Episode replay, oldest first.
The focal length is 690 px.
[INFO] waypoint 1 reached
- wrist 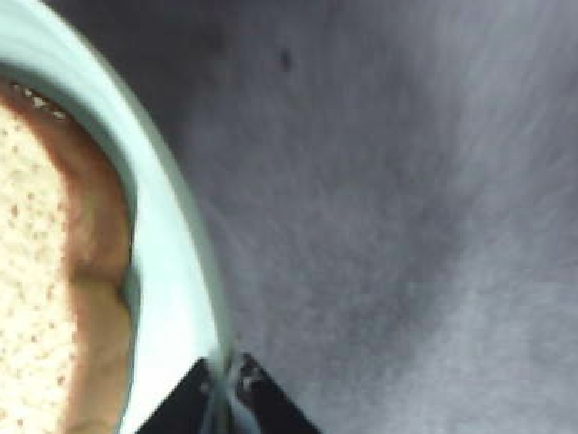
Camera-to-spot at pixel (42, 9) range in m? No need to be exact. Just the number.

0.14

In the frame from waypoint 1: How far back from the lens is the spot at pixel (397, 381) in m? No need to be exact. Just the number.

0.23

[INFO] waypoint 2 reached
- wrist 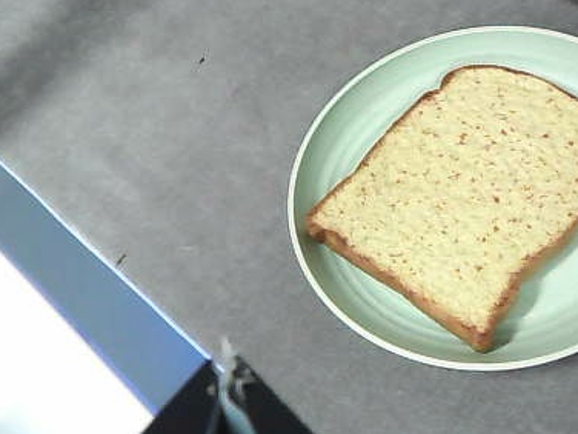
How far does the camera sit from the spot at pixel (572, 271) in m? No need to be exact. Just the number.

0.36

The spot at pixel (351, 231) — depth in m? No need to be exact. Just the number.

0.38

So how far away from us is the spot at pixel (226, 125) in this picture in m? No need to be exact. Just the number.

0.47

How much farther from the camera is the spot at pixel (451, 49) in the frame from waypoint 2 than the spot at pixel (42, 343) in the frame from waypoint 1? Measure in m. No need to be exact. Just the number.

0.26

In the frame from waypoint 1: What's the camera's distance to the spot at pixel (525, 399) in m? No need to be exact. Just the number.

0.22

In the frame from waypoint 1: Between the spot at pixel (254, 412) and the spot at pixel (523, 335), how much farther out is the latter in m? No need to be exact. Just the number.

0.11

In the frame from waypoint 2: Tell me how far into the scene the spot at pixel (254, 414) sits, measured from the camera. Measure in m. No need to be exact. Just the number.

0.10

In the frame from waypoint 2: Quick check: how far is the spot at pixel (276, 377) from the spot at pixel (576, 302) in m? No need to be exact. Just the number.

0.16

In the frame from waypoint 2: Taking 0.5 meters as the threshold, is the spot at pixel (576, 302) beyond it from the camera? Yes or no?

no

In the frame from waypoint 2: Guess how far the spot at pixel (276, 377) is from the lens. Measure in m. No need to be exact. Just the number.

0.38

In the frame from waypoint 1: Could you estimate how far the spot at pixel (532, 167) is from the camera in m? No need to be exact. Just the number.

0.22

